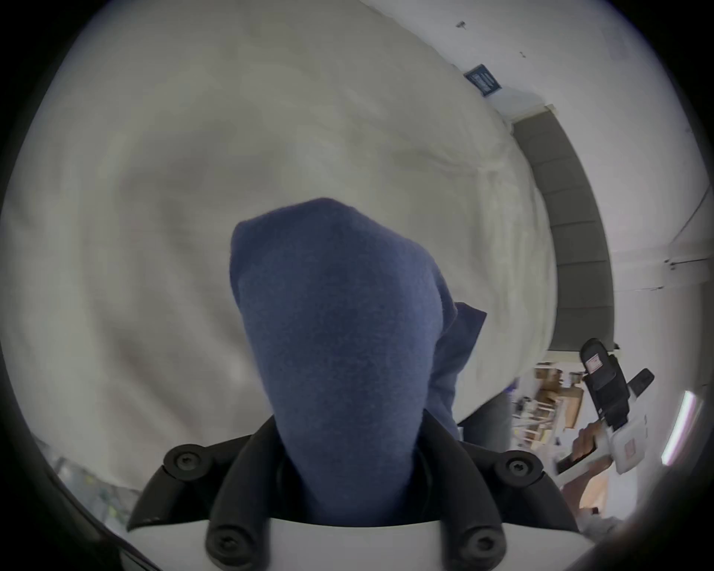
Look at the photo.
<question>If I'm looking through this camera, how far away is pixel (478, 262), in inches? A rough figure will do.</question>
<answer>The camera is separated from pixel (478, 262) by 11 inches.</answer>
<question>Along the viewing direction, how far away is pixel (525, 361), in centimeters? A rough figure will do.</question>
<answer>Pixel (525, 361) has a depth from the camera of 41 centimeters.</answer>
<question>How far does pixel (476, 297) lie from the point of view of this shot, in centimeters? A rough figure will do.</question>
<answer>The camera sees pixel (476, 297) at a depth of 26 centimeters.</answer>
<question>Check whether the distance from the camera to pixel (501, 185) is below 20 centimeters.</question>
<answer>No</answer>
